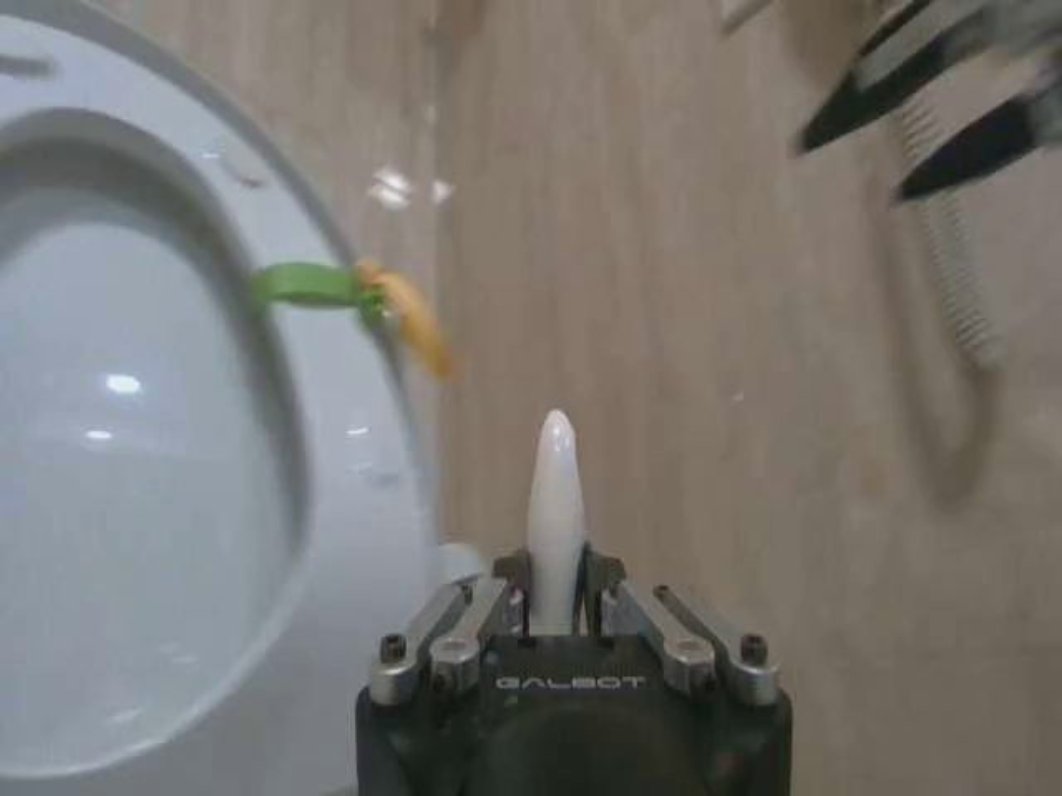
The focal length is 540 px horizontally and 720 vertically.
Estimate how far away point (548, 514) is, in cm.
20.5
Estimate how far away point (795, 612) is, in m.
0.491
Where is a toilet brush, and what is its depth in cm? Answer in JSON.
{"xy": [553, 499], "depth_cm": 20.6}
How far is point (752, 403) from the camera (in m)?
0.543
